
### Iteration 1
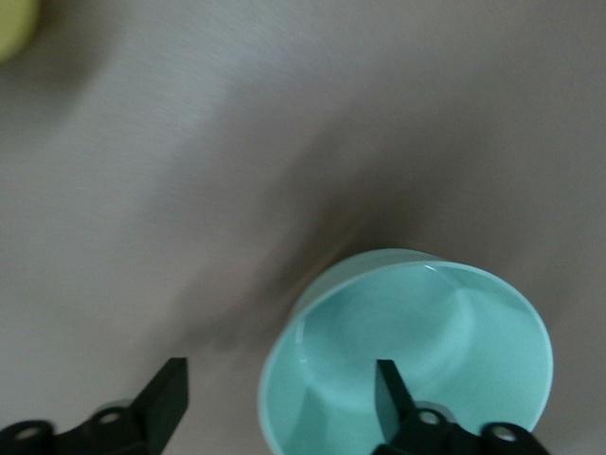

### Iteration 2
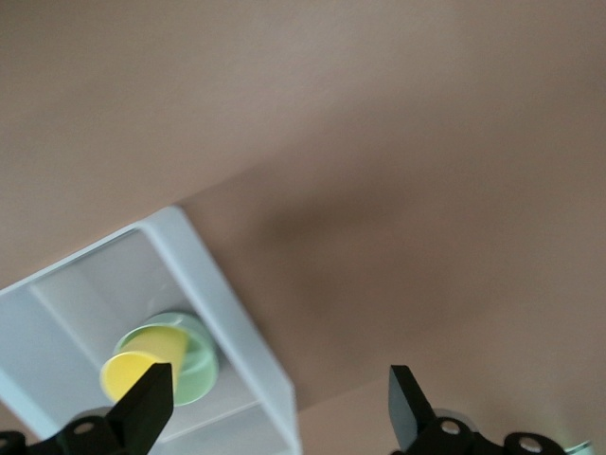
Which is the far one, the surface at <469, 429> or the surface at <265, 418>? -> the surface at <265, 418>
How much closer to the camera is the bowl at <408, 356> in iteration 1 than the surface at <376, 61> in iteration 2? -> 17.8 cm
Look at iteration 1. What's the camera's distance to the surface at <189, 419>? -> 20.6 cm
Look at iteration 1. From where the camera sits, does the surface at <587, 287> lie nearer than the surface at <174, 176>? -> no
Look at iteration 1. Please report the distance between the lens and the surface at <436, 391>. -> 20.1 cm
